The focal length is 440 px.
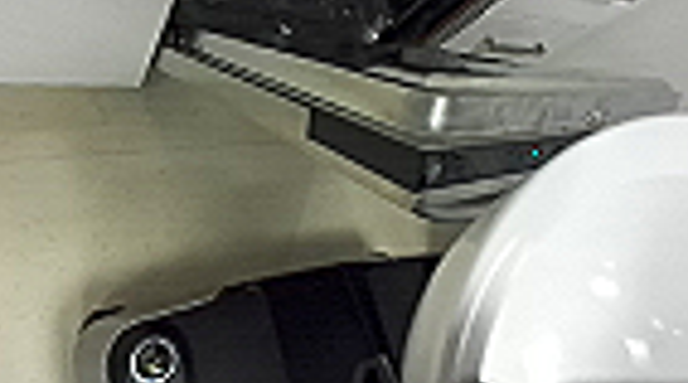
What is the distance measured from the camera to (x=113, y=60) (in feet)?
2.579

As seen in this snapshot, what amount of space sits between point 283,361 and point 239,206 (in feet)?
1.418

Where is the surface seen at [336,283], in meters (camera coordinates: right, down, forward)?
(-0.013, 0.162, 0.773)

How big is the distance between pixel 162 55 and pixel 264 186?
1.189ft

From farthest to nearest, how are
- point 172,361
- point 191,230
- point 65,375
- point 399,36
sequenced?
point 399,36
point 191,230
point 65,375
point 172,361

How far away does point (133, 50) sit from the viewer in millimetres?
777

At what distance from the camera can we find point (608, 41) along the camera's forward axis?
3.876ft

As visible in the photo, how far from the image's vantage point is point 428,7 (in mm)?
1017

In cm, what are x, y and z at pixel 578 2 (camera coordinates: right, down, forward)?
(54.2, -43.7, 103.1)

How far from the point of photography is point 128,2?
2.157ft

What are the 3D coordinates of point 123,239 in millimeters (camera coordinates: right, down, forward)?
(-419, 92, 821)

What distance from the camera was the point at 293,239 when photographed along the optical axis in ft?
3.352

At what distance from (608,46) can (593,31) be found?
0.060m

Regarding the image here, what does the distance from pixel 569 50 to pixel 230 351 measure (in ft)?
3.939

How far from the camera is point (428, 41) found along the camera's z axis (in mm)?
1029

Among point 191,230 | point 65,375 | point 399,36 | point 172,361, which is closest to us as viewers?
point 172,361

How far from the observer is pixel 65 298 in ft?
2.462

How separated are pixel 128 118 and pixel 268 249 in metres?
0.403

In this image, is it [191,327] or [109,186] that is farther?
[109,186]

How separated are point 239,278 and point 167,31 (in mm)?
508

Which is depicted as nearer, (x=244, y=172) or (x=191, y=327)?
(x=191, y=327)

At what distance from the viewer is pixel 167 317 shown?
1.864 feet

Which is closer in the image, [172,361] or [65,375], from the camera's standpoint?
[172,361]
